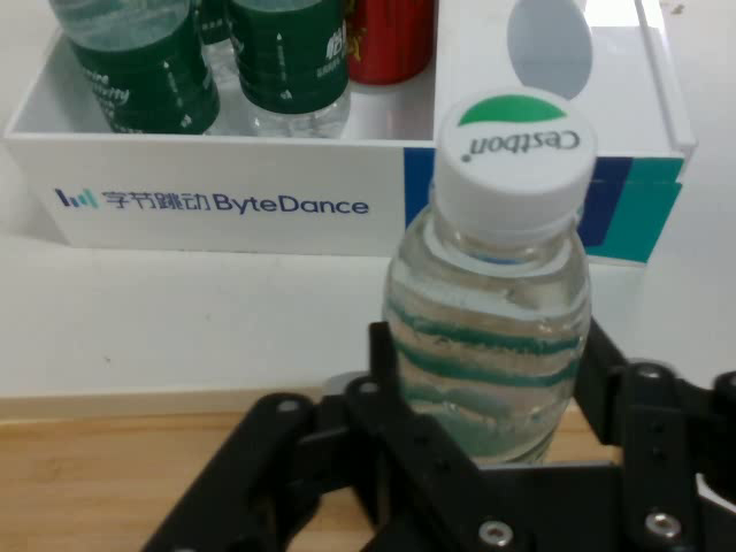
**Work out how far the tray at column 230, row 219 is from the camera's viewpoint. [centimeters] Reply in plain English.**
Along the camera's viewing axis, the tray at column 230, row 219 is 34.5 centimeters out.

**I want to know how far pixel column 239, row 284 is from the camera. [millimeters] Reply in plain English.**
The estimated depth of pixel column 239, row 284 from the camera is 352 millimeters.

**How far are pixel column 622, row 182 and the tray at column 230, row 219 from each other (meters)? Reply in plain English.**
The straight-line distance between pixel column 622, row 182 and the tray at column 230, row 219 is 0.182 meters.

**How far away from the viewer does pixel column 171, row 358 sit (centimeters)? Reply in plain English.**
Measured from the camera, pixel column 171, row 358 is 32.9 centimeters away.

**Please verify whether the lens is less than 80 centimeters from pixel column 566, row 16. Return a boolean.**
true

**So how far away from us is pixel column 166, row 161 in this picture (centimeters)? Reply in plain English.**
The camera is separated from pixel column 166, row 161 by 31.9 centimeters.

